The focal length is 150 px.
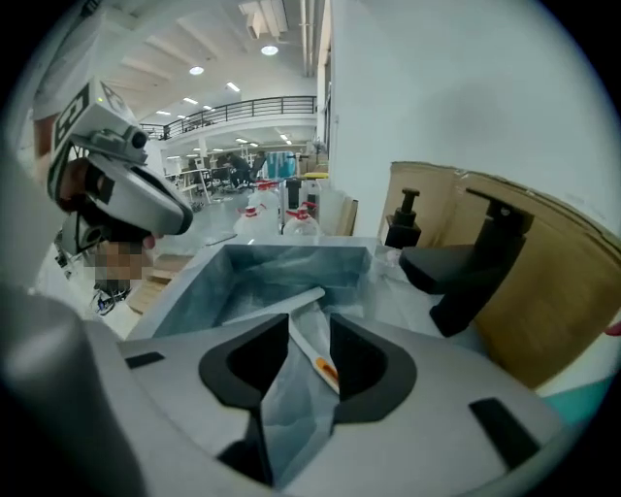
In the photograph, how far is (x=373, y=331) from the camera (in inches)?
2.90

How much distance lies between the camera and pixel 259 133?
4678 millimetres

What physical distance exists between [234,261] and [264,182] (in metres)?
1.03

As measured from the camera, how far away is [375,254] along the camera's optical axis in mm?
250

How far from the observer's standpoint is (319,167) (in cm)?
233.2

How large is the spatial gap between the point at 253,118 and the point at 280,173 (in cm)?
473.4

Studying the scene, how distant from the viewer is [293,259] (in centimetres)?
34.0

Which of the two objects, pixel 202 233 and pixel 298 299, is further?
pixel 202 233

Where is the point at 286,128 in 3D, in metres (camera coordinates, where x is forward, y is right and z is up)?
(4.559, -0.885, 4.296)

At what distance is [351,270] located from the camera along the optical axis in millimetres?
356

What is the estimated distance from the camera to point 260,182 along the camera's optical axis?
117.3cm

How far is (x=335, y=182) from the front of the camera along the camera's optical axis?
157.5 centimetres

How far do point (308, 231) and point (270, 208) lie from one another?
48.8 cm

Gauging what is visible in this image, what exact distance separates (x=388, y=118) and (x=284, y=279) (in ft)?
2.27

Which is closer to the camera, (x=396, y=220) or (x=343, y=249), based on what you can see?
(x=396, y=220)

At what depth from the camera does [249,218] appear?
87.2 cm

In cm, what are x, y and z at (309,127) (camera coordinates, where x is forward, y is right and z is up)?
(451.9, -5.5, 427.4)

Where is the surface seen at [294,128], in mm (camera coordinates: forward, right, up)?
(4549, -593, 4268)

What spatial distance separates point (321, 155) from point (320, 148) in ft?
4.72

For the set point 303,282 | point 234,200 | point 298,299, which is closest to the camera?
point 298,299

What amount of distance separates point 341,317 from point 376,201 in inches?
24.32

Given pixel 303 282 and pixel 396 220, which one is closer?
pixel 396 220

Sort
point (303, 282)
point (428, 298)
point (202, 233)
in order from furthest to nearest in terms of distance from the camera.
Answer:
point (202, 233)
point (303, 282)
point (428, 298)
